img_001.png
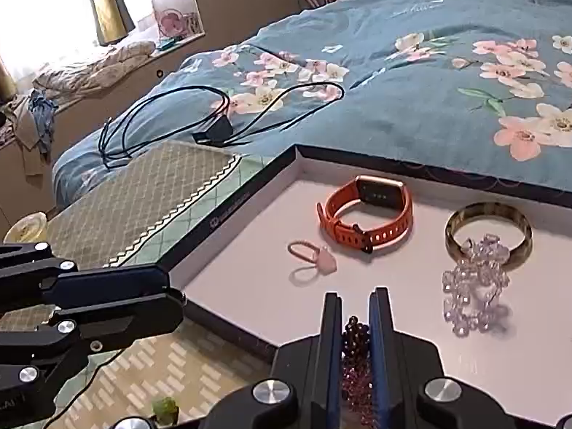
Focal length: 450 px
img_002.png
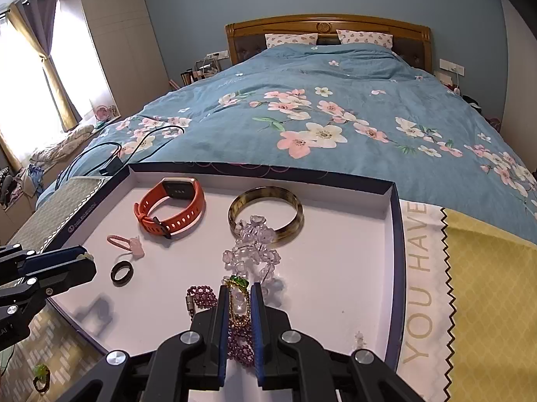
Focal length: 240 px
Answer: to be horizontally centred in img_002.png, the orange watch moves right.
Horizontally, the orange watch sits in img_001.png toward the right.
